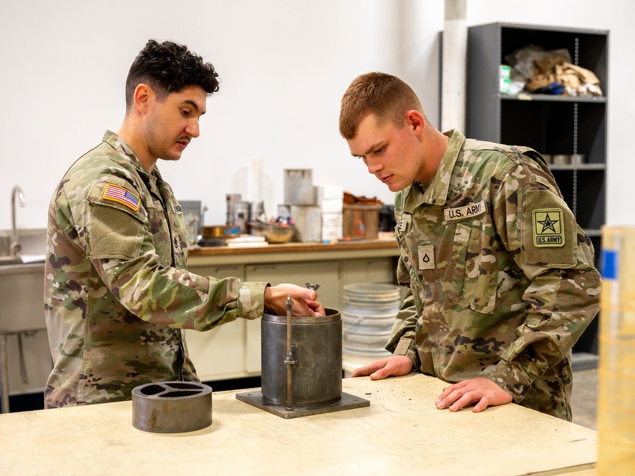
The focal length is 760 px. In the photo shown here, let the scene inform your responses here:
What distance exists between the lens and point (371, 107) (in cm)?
217

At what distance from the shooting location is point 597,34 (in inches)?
226

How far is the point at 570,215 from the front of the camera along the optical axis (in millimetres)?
2012

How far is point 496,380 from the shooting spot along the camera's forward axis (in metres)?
2.01

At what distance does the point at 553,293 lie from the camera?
198 cm

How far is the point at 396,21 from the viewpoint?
5.73m

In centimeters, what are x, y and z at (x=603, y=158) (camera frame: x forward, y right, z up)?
(591, 221, 61)

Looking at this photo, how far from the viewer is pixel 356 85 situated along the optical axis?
2244mm

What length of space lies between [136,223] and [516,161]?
1.04m

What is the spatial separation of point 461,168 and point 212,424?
1001mm

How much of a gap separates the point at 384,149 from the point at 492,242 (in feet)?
1.31

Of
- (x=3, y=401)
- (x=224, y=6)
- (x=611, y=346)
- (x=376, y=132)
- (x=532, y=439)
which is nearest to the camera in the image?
(x=611, y=346)

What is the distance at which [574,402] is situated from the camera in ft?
16.4

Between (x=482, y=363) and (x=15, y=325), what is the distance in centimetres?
279

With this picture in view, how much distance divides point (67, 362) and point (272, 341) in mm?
585

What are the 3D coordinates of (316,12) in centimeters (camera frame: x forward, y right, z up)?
(545, -1, 161)

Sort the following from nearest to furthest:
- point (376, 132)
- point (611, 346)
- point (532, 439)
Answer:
point (611, 346) < point (532, 439) < point (376, 132)

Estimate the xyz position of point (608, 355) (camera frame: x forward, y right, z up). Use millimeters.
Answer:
(1045, 397, -160)

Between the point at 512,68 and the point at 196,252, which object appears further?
the point at 512,68

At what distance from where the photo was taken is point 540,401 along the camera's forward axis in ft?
7.12

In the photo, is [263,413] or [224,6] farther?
[224,6]

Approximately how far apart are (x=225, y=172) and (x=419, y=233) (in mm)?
3099

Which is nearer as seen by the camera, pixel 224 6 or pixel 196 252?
pixel 196 252
